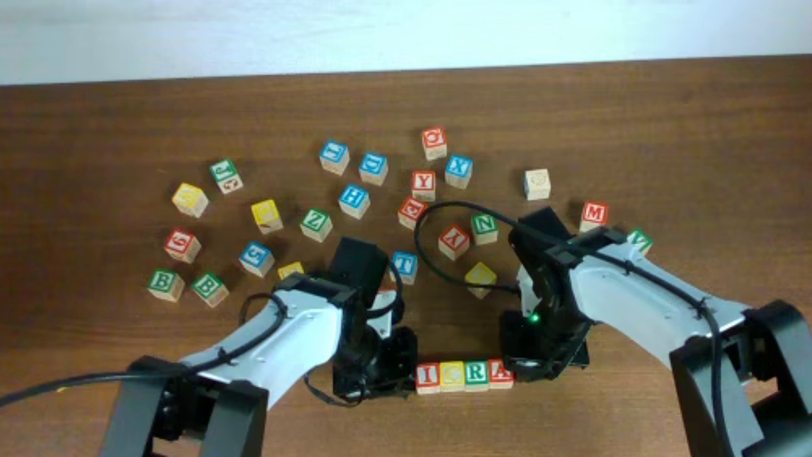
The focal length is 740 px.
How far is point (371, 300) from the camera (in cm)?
77.7
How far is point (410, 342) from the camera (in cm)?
83.1
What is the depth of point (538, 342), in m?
0.811
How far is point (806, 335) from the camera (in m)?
0.500
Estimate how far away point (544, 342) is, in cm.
80.4
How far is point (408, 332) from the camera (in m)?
0.838
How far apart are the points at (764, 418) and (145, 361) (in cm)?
42.1
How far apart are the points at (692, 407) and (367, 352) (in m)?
0.376
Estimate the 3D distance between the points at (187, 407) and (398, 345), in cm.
34.9
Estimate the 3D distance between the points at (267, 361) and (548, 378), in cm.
39.9
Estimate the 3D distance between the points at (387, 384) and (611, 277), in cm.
30.4
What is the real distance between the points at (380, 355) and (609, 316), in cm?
27.1
